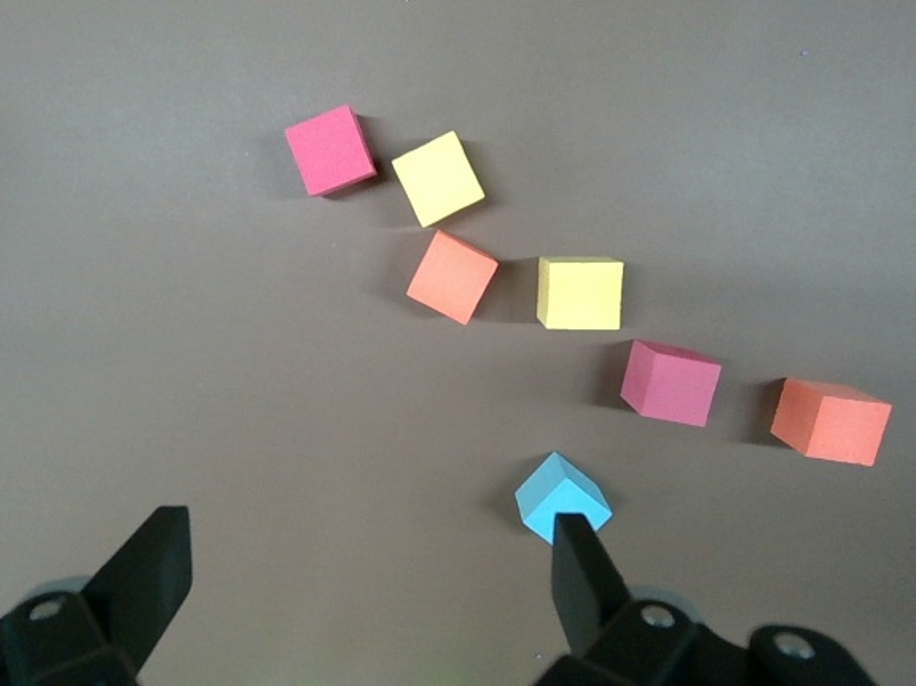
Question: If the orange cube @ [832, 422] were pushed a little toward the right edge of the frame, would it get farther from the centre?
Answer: yes

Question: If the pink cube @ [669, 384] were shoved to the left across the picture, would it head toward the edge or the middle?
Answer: the middle

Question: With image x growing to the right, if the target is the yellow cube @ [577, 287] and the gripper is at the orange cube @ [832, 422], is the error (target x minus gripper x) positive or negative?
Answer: negative

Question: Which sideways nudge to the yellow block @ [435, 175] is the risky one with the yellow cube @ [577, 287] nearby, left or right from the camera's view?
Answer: right

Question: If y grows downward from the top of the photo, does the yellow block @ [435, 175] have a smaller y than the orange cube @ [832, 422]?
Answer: yes

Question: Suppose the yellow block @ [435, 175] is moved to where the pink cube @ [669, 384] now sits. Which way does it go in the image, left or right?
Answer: right

